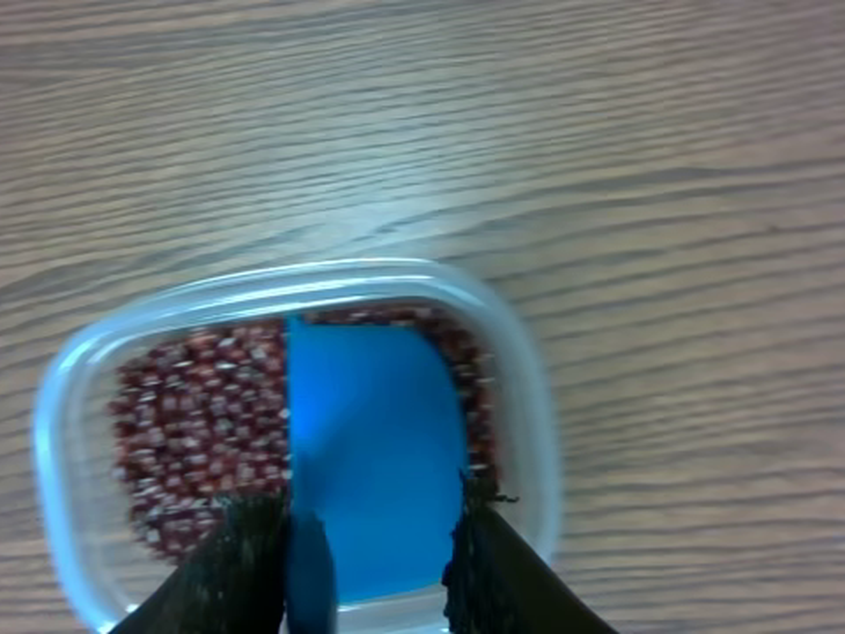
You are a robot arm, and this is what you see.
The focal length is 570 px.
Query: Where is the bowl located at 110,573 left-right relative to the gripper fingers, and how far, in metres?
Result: 0.089 metres to the left
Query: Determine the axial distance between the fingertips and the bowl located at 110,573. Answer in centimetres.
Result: Roughly 6.3 centimetres
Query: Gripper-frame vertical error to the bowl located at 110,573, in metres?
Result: 0.085 metres down
